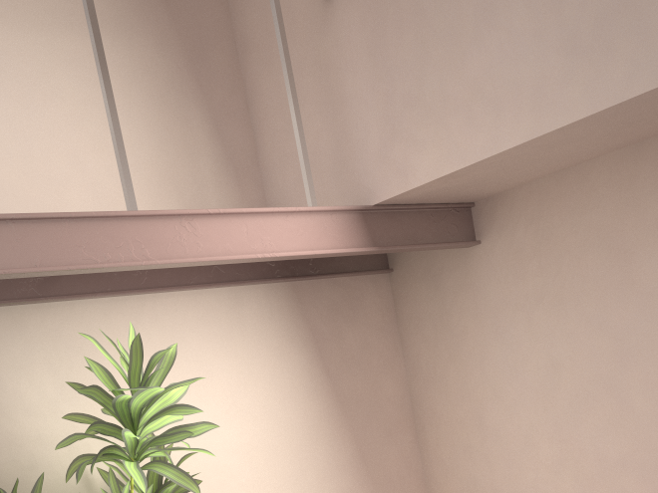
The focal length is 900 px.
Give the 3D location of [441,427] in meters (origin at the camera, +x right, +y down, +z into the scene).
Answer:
(0.63, 1.00, 5.07)

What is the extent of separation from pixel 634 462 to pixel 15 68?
3.29 metres

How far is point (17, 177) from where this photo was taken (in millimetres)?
4302

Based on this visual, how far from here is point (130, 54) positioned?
4803mm

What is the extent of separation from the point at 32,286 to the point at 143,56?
1348 mm

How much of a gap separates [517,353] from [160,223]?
1.93 meters

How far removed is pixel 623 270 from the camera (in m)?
4.12

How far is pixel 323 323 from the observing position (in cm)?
501

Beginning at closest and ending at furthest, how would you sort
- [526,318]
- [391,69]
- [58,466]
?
[58,466] → [391,69] → [526,318]

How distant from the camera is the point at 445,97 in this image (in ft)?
13.2

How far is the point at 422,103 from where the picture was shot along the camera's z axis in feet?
13.6

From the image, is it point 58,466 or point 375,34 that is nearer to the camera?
point 58,466

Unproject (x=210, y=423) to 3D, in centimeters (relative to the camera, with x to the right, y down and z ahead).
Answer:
(-48, 69, 359)

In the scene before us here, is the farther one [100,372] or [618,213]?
[618,213]

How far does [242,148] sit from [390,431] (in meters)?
1.70

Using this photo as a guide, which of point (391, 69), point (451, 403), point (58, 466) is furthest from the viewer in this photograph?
point (451, 403)

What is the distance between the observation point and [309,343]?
4.92 meters

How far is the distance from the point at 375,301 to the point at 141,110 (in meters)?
1.56

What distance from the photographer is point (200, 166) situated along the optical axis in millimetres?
4889

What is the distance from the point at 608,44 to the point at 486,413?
6.84ft

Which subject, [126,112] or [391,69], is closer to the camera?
[391,69]

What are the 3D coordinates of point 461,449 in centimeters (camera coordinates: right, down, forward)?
(73, 110, 495)

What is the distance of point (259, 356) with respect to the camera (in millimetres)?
4712
